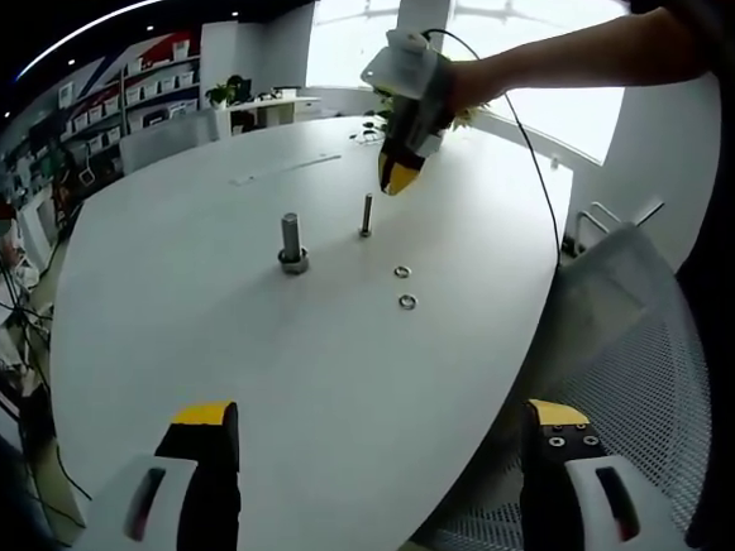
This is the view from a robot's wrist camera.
> distance camera the spot at (x=368, y=104)
I need it in centimeters.
308.3
> how far is the spot at (x=234, y=224) from the spot at (x=405, y=84) in real life
I need it in centimeters.
30.8
> Quick one: depth of the spot at (x=258, y=430) in centimeters?
16.3
> How much deeper does the spot at (x=224, y=104) sit in the image than the spot at (x=234, y=224) in centimeters?
210.5
